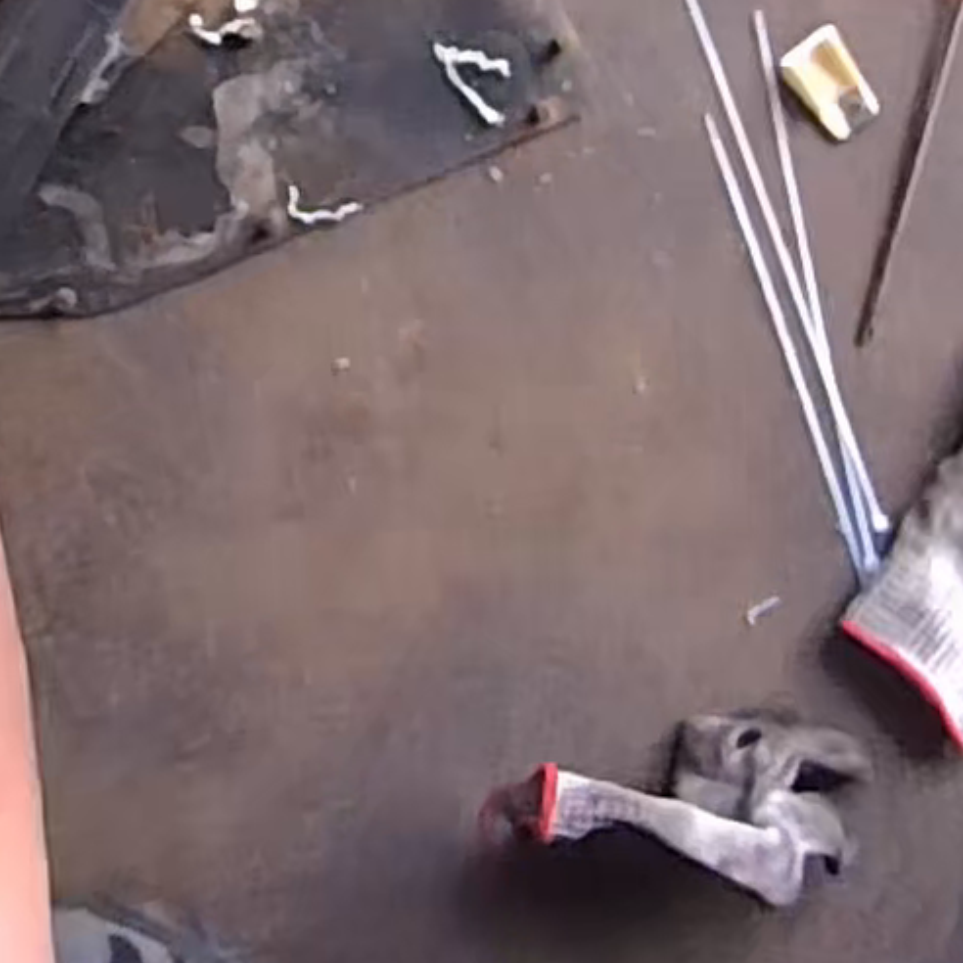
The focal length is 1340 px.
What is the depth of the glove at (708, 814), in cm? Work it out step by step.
Edge pixels: (506, 784), (837, 873)
Real size: about 14.4 cm
Apparent size = sqrt((837 - 506)^2 + (873 - 784)^2) = 343 px
Distance from the camera = focal length * real size / apparent size = 1340 * 14.4 / 343 = 56.3 cm
